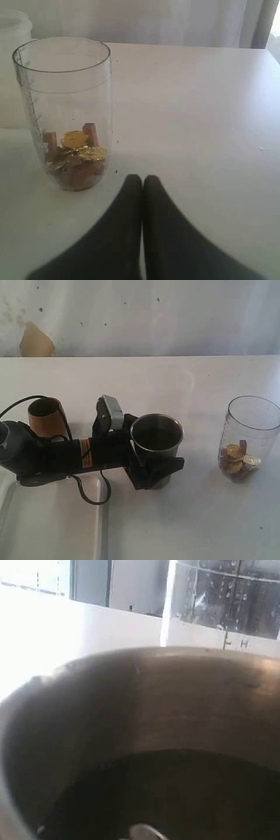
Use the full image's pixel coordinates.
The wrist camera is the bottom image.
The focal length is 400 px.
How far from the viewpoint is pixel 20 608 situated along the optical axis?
0.589m

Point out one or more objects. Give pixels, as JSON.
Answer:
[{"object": "tumbler", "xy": [201, 793]}]

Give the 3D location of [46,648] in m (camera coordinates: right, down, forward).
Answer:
(-0.104, -0.057, 0.448)

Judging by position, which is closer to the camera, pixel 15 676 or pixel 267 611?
pixel 267 611

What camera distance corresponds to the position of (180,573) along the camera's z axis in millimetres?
198

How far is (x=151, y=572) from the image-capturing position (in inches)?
111.90

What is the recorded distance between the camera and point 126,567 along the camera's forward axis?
239.3cm

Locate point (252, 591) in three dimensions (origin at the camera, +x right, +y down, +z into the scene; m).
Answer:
(0.052, -0.050, 0.182)

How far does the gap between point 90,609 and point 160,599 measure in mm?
2658

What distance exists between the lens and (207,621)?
193mm

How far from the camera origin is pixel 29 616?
21.68 inches

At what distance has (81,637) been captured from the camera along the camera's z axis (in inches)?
19.41

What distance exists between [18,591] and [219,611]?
566mm

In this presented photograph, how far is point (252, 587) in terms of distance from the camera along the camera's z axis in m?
0.181

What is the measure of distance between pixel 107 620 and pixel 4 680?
0.242 m

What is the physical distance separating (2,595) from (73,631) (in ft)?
0.648
